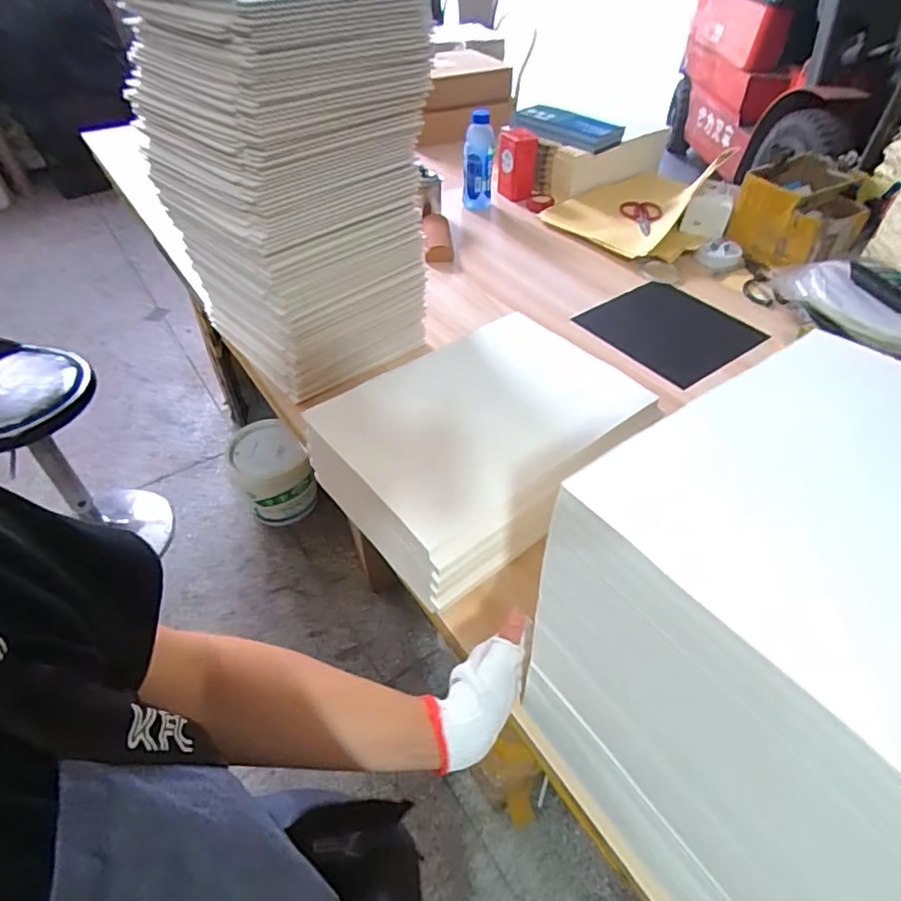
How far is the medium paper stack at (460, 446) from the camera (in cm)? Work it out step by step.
Edge pixels: (398, 577), (630, 377)
Real span ≈ 39.5 cm
Apparent span = √((630 - 398)² + (577 - 377)²) = 306 px
Focal length ≈ 560 px
Distance = focal length × real span / apparent span = 560 × 39.5 / 306 = 72.3 cm
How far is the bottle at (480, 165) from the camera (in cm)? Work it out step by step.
Edge pixels: (482, 108), (474, 211)
Real span ≈ 24.0 cm
Apparent span = √((482 - 474)² + (211 - 108)²) = 103 px
Distance = focal length × real span / apparent span = 560 × 24.0 / 103 = 130.5 cm
